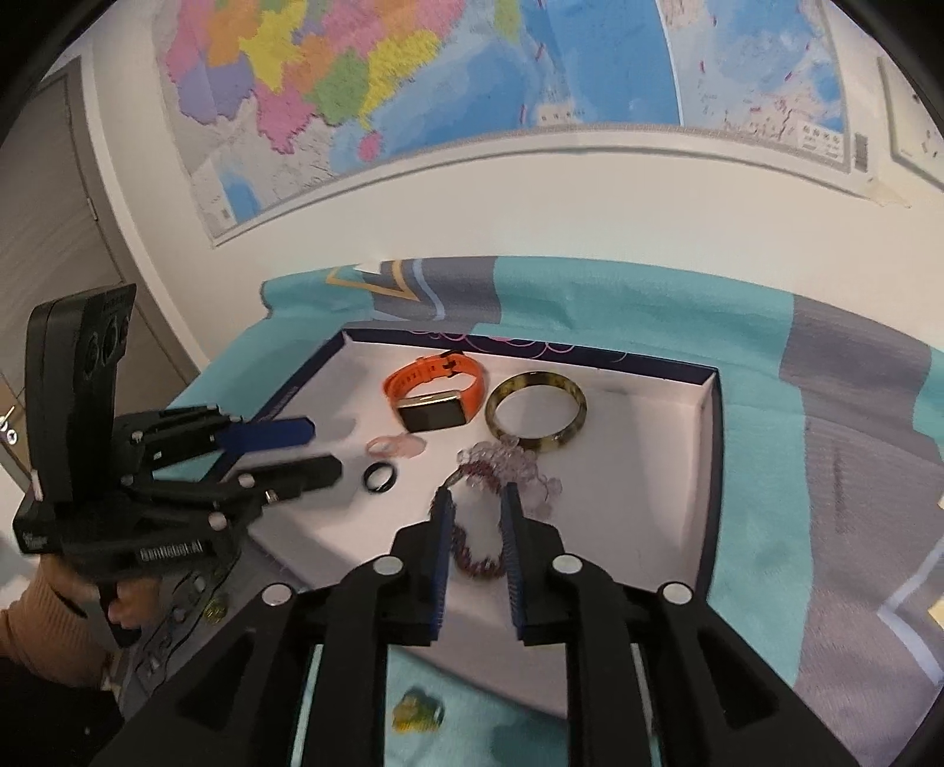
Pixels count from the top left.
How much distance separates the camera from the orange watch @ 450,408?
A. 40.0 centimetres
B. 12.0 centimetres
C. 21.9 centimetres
C
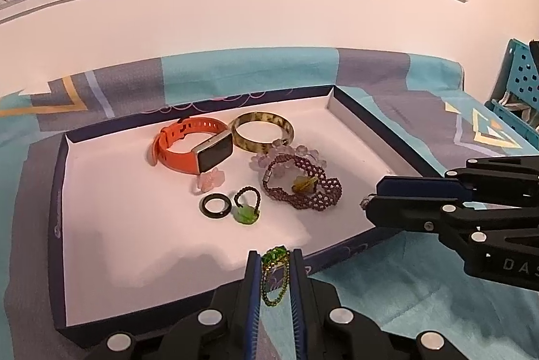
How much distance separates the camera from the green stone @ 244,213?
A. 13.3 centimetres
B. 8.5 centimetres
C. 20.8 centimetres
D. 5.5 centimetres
C
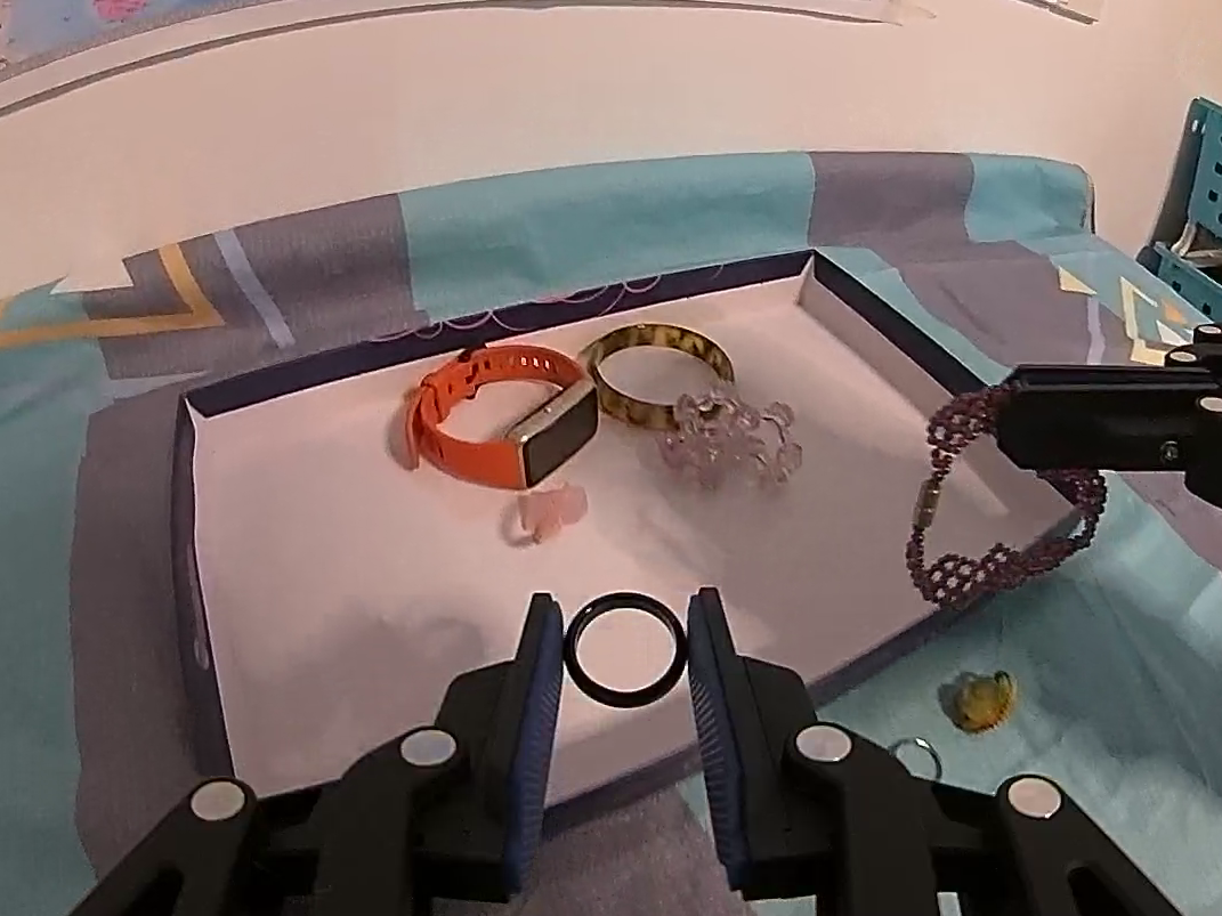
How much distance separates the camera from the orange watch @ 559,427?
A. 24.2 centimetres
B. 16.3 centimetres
A
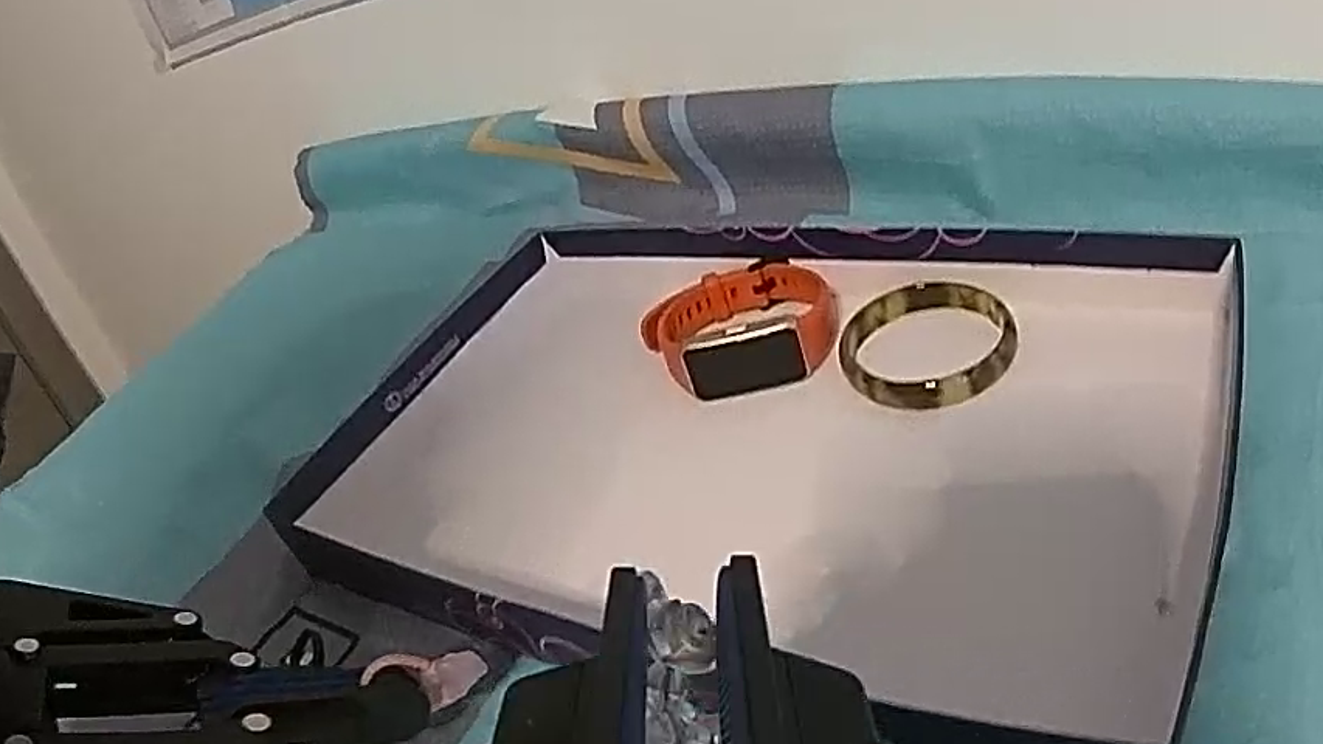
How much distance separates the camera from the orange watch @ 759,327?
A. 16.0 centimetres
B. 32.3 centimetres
B
